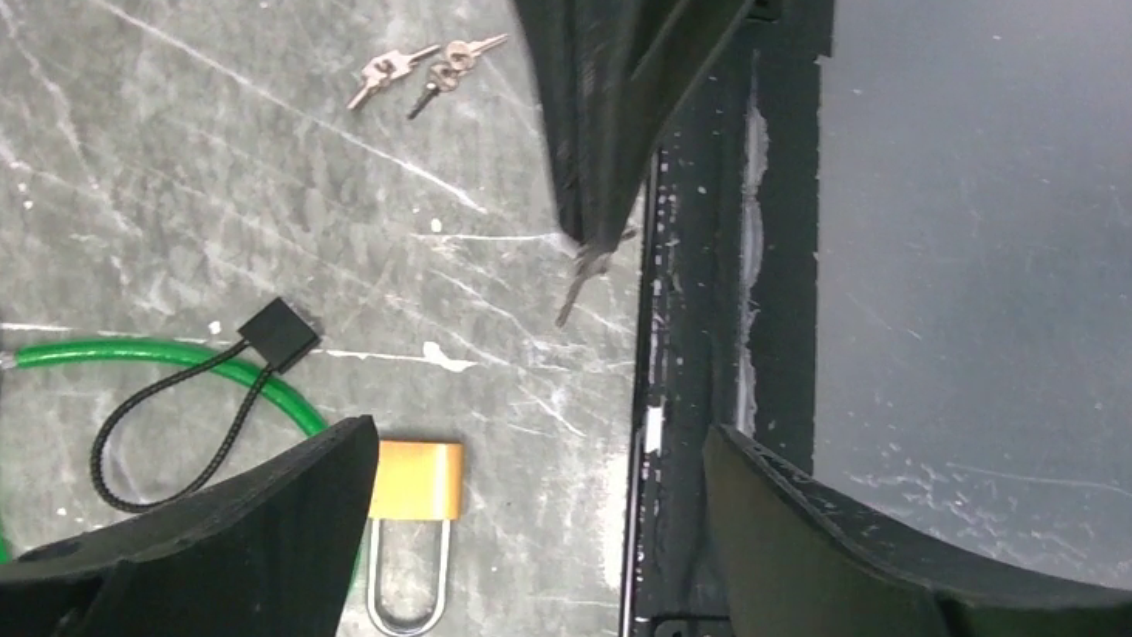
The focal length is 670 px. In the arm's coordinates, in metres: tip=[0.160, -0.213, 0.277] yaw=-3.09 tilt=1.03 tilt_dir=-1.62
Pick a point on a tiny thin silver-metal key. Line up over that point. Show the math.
Tiny thin silver-metal key: at (393, 64)
Where the gripper would land: (483, 441)
Offset right in the picture ~ -0.063 m
Offset up in the picture ~ 0.234 m
Picture right, in the arm's axes = (cos(yaw), sin(yaw)) = (cos(-3.09), sin(-3.09)) = (-0.999, -0.052)
Picture up, in the arm's axes = (-sin(yaw), cos(yaw)) = (0.052, -0.999)
Move = offset right * picture right + offset up * picture up = -0.063 * (-0.999, -0.052) + 0.234 * (0.052, -0.999) = (0.075, -0.230) m
Target = tip + move = (0.160, -0.213) + (0.075, -0.230) = (0.235, -0.443) m
Distance to move = sqrt(0.075**2 + (-0.230)**2) = 0.242 m
Lined up before moving (within 0.02 m)? 0.242 >= 0.02, so no
